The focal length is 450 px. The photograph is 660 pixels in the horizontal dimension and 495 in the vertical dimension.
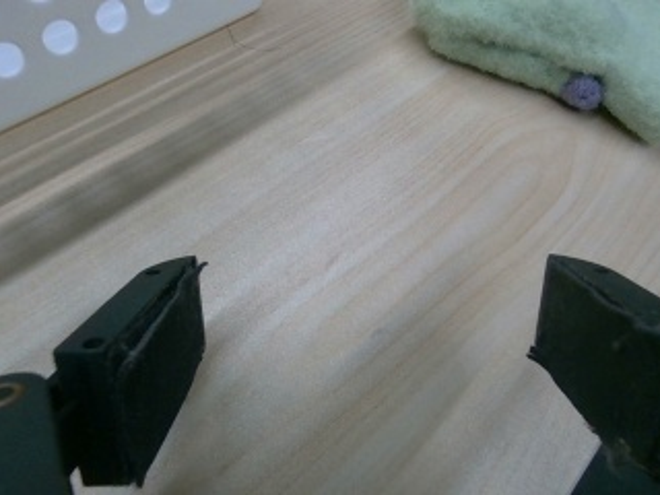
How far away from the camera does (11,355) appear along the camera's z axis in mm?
101

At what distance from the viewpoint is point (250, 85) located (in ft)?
0.494

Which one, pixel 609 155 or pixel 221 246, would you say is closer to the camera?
pixel 221 246

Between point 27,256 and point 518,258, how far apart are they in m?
0.134

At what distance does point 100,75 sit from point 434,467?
144 mm

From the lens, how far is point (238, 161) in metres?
0.135

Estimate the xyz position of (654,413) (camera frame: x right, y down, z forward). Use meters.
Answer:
(0.047, 0.024, 0.063)

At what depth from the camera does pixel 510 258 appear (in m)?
0.133

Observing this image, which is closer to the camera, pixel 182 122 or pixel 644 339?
pixel 644 339

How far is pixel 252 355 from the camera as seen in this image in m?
0.109

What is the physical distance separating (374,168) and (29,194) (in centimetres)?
9.7

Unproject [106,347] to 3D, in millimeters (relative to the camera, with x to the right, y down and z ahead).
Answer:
(-30, 13, 60)

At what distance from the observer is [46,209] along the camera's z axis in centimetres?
11.9

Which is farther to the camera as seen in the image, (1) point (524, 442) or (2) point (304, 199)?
(2) point (304, 199)

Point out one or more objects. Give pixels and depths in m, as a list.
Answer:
- plain mitten [568,52]: 0.151 m
- white perforated plastic basket [23,83]: 0.121 m

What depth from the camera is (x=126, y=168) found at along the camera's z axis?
0.422 ft

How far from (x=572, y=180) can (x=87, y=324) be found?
0.494 feet

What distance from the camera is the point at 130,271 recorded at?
4.53 inches
